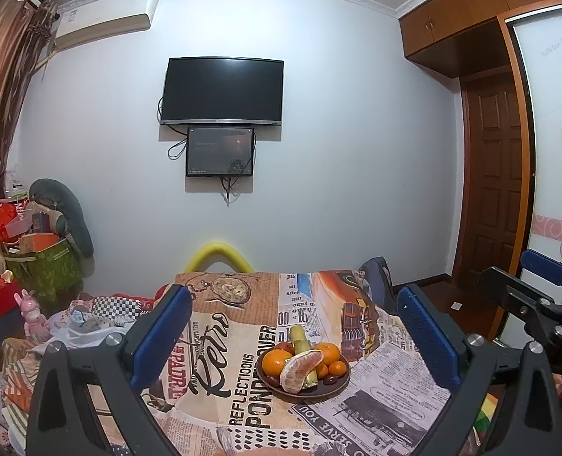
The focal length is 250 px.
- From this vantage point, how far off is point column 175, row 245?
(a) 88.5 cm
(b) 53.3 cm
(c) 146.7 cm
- (c) 146.7 cm
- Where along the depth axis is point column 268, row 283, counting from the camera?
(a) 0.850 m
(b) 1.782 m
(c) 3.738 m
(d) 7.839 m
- (a) 0.850 m
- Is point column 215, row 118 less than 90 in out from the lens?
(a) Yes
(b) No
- (a) Yes
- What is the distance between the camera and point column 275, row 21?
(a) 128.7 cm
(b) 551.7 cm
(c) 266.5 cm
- (a) 128.7 cm
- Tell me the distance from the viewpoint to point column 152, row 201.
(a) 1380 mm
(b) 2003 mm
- (a) 1380 mm
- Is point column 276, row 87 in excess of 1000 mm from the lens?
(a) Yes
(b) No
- (a) Yes
